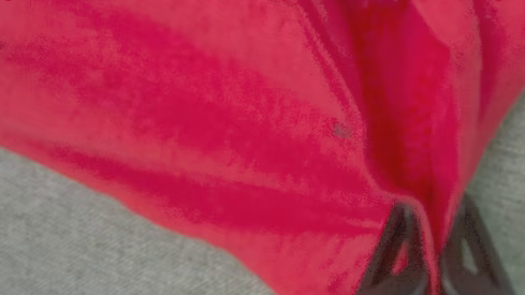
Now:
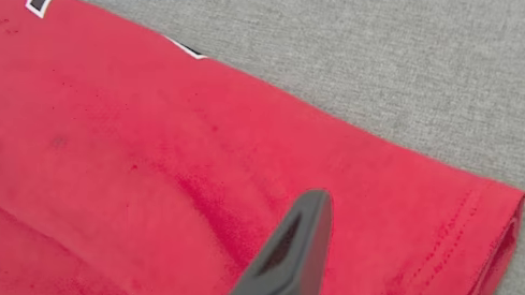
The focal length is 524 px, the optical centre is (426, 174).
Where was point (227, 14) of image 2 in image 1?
out of view
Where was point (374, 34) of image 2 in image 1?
out of view
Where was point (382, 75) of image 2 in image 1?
out of view
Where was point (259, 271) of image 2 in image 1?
on the gripper
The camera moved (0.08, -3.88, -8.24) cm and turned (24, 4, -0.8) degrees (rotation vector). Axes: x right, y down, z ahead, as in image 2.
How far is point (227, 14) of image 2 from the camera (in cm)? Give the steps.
Same point in image 1: out of view, so can't triangulate
Depth ≈ 24.4 cm
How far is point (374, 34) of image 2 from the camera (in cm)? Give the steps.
Same point in image 1: out of view, so can't triangulate
Depth ≈ 23.3 cm
